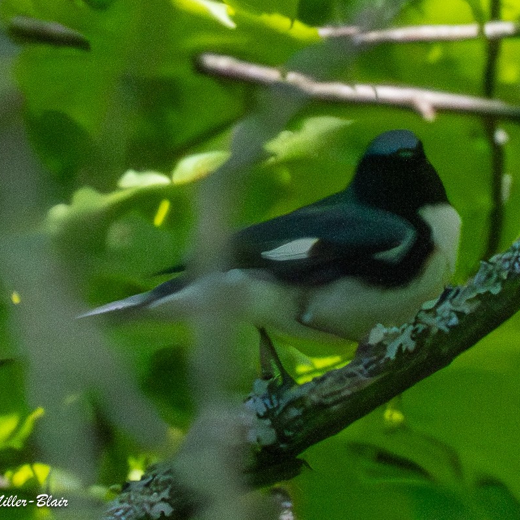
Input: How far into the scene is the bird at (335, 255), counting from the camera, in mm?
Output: The depth is 306 millimeters.
